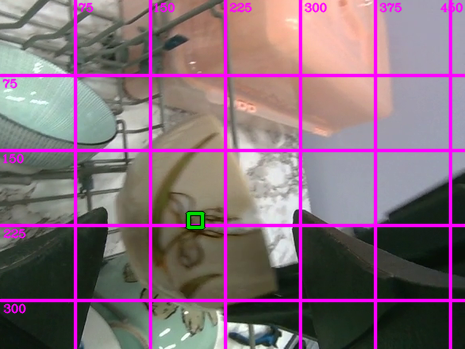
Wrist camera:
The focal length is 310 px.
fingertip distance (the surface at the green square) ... 0.4 inches
